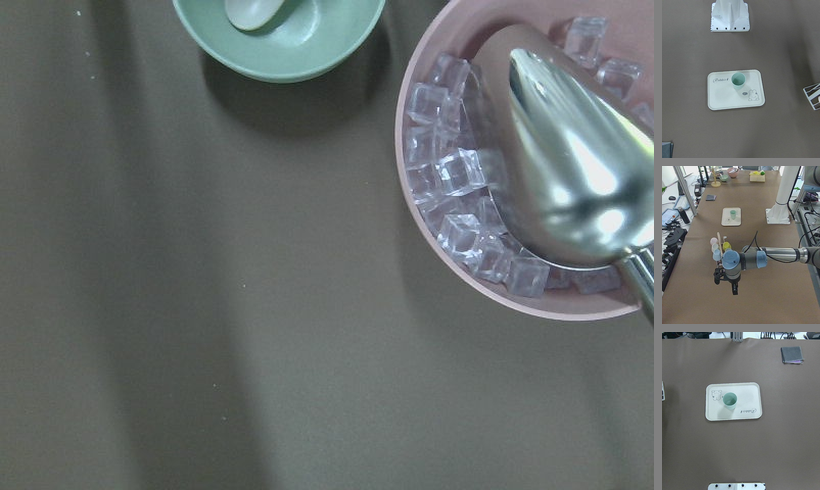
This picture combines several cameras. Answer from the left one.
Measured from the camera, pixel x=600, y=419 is 0.352 m away.
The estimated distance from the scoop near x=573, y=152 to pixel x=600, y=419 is 0.217 m.
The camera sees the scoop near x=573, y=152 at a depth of 0.256 m.
